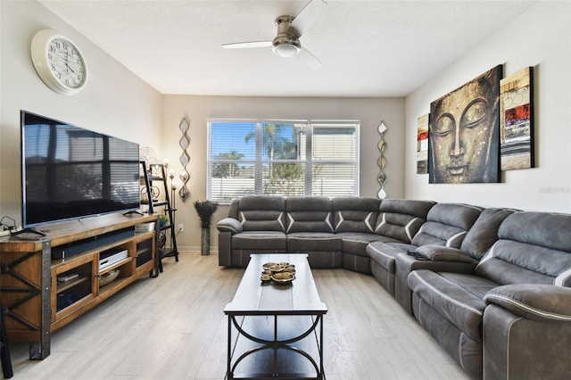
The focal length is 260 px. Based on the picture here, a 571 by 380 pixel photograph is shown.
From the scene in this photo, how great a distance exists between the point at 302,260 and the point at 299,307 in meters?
1.10

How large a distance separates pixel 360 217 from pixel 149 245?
3.08 metres

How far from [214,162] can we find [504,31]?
415 centimetres

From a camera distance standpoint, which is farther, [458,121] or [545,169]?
[458,121]

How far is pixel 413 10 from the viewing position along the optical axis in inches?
89.0

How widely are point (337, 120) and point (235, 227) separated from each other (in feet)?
8.46

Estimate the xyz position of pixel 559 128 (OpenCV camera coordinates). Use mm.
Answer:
(2138, -476, 2004)

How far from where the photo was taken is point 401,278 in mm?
2455

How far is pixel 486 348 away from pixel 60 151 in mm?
3261

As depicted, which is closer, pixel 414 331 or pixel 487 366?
pixel 487 366

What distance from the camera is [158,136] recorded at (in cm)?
442

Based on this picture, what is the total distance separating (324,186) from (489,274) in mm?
2897

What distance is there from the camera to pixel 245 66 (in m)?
3.36

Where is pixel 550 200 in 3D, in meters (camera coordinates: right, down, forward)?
(2.14, 0.08, 2.08)

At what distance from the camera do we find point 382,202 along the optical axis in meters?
4.09

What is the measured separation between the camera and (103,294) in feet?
7.75

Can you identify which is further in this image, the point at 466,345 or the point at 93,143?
the point at 93,143

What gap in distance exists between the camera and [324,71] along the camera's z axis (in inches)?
139

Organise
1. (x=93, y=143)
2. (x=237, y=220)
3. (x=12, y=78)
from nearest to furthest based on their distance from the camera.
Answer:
(x=12, y=78)
(x=93, y=143)
(x=237, y=220)

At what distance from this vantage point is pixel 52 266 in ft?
6.11

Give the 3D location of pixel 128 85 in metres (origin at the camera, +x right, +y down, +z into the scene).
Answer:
(-2.16, -1.44, 3.52)

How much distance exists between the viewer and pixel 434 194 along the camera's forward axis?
3.67 metres

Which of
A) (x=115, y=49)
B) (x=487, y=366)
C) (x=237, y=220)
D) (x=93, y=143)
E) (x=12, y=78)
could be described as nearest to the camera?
(x=487, y=366)
